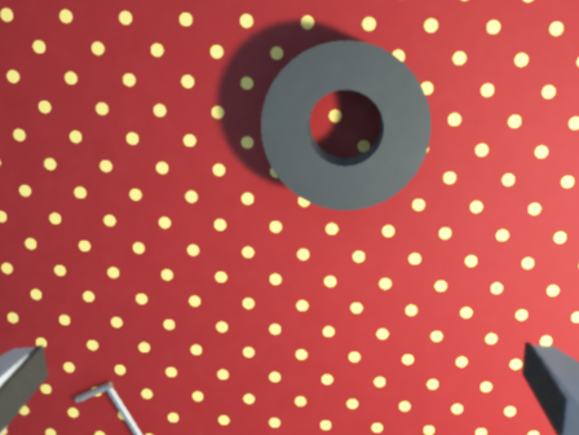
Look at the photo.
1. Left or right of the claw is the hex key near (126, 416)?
Left
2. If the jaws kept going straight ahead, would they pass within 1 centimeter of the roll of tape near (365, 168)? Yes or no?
No
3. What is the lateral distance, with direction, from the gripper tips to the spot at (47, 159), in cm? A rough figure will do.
Left: 12 centimeters
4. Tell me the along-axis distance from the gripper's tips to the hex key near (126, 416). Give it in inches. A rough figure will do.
Approx. 6 inches
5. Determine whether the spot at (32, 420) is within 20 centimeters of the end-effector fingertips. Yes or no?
No
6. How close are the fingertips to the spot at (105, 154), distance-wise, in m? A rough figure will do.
Approx. 0.18 meters
